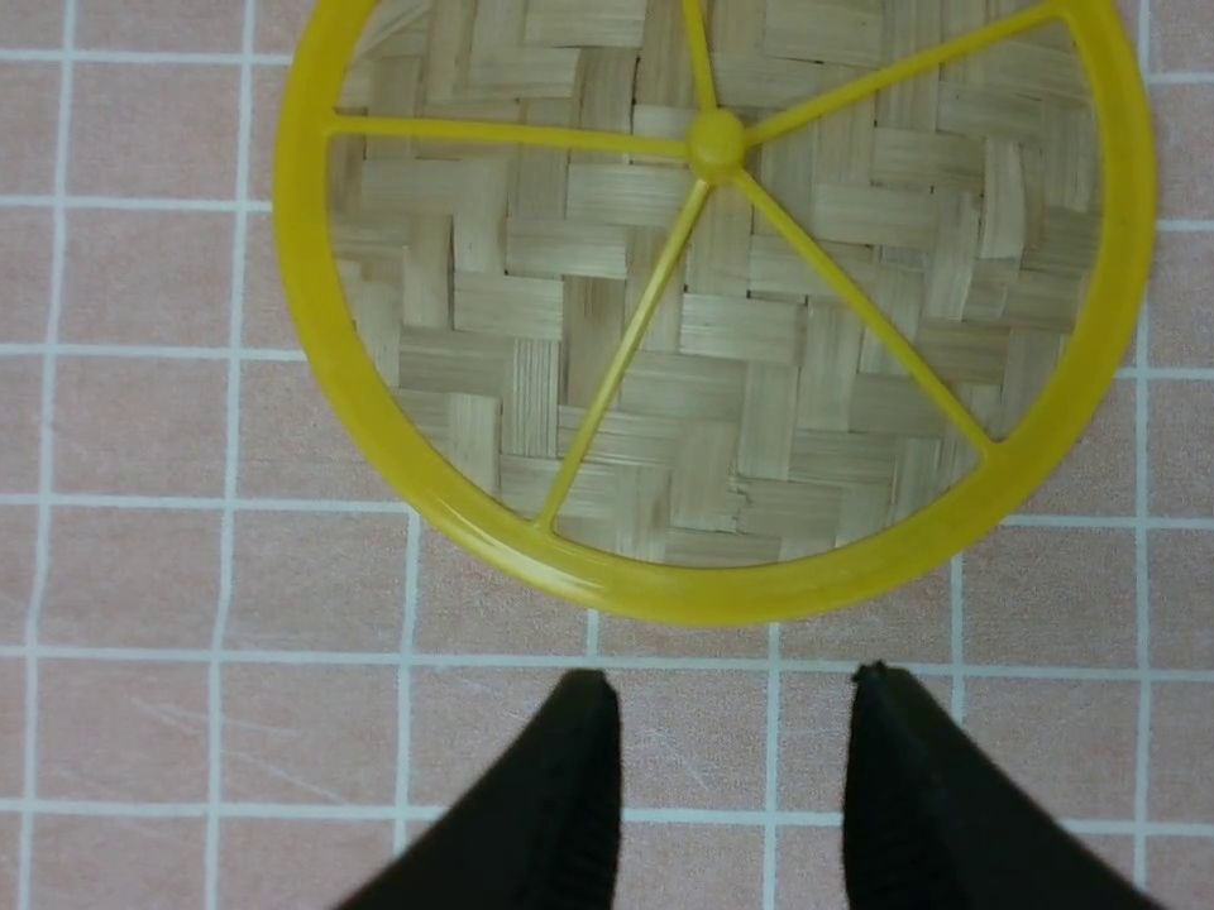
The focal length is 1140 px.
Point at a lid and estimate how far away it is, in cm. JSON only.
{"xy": [720, 317], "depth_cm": 26.9}
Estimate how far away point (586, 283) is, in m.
0.269
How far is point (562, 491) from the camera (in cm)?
27.3
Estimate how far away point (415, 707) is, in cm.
29.2
